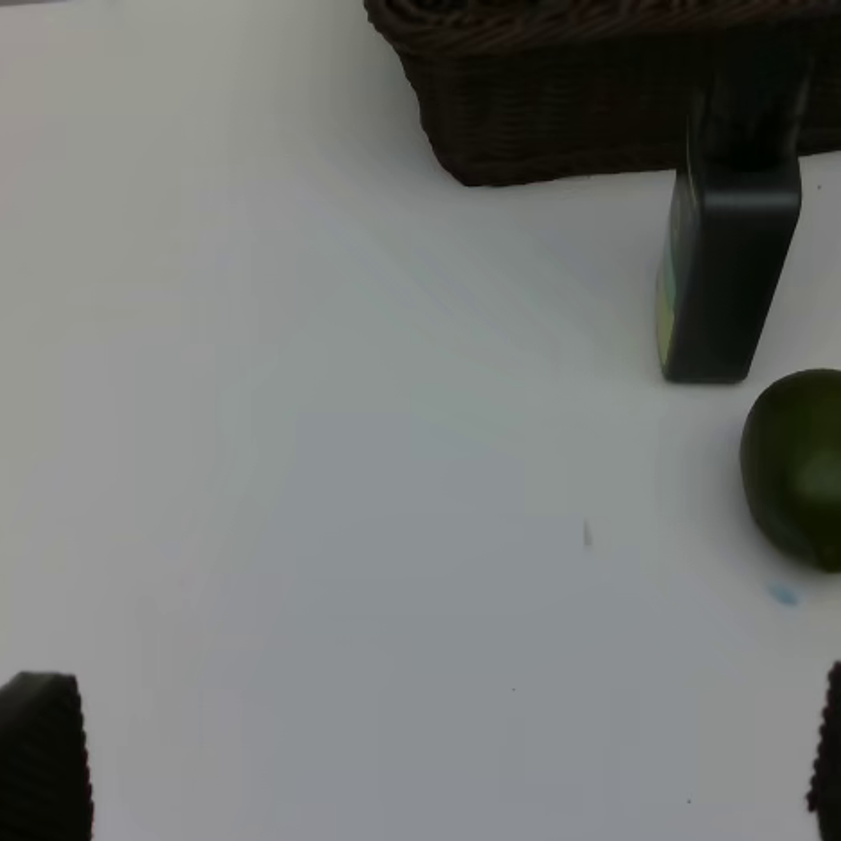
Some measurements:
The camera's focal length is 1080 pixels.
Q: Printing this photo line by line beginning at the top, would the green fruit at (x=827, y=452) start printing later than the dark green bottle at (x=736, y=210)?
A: yes
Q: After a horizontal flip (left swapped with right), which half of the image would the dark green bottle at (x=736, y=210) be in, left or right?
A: left
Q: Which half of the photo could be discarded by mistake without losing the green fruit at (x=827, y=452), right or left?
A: left
